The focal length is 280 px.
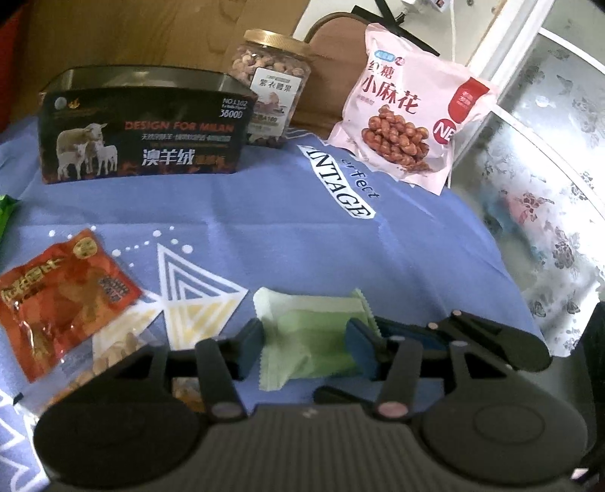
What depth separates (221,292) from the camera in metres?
0.17

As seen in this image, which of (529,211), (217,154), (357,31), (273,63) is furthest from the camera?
(529,211)

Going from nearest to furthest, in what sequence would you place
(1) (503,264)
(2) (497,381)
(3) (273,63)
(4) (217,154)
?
(2) (497,381), (4) (217,154), (3) (273,63), (1) (503,264)

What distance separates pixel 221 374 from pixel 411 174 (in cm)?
44.8

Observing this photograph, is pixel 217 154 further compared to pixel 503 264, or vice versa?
pixel 503 264

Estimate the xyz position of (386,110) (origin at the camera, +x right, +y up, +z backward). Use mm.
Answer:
(116, 227, -374)

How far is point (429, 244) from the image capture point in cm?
31.5

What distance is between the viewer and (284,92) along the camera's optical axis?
0.995ft

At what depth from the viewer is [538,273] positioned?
0.45 metres

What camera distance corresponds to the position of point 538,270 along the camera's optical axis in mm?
449

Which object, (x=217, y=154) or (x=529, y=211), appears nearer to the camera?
(x=217, y=154)

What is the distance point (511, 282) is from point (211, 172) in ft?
1.54

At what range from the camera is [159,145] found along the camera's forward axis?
20.4 centimetres

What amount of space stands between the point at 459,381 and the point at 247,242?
6.79 inches

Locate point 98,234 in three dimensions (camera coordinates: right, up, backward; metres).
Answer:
(-0.143, 0.017, -0.151)

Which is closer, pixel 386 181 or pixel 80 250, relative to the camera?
pixel 80 250

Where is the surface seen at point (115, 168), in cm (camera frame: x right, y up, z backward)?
(-16.8, 8.0, -19.2)

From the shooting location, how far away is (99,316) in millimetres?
119

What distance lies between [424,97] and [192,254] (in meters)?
0.39

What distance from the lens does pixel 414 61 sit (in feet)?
1.05

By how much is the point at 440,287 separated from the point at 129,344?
27.0 centimetres

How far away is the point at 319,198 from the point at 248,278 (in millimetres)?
147

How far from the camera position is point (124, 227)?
0.17 metres
